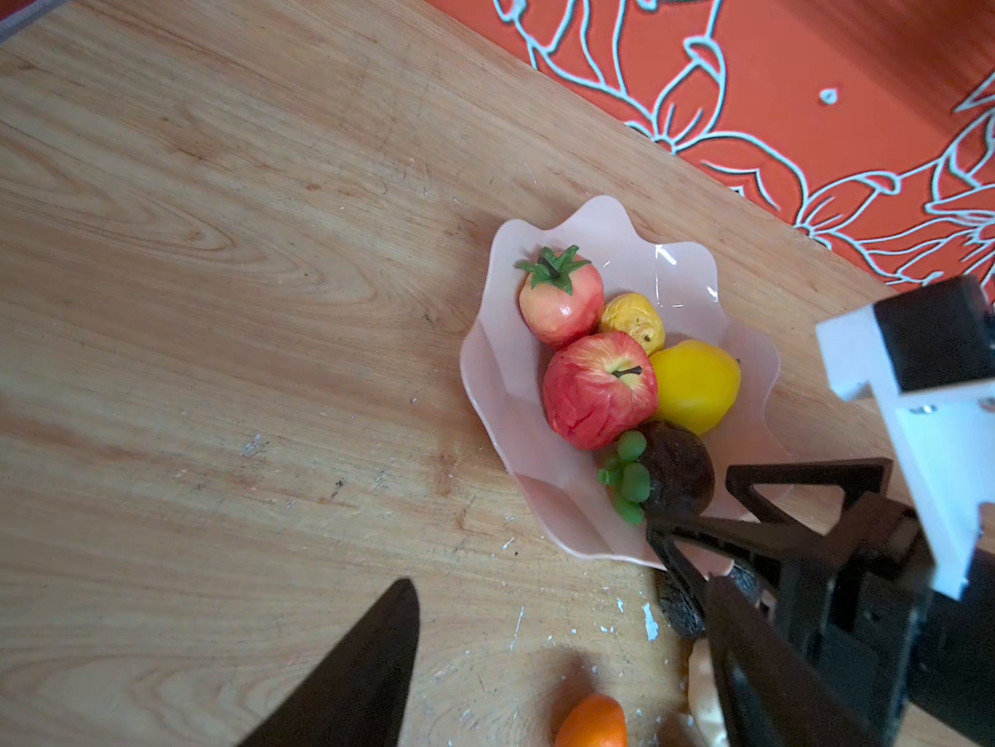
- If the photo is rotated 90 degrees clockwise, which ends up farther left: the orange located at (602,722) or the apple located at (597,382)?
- the orange
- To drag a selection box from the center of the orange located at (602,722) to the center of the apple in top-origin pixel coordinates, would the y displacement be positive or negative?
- negative
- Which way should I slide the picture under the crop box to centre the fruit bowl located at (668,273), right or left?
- left
